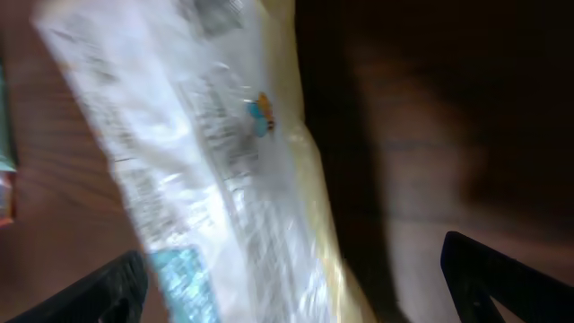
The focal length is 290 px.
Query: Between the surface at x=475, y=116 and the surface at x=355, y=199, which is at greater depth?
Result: Farther: the surface at x=355, y=199
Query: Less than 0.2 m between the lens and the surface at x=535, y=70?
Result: Yes
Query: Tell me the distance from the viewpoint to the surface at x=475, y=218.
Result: It's roughly 0.110 m from the lens.
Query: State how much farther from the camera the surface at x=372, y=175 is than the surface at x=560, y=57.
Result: Close to 0.036 m.
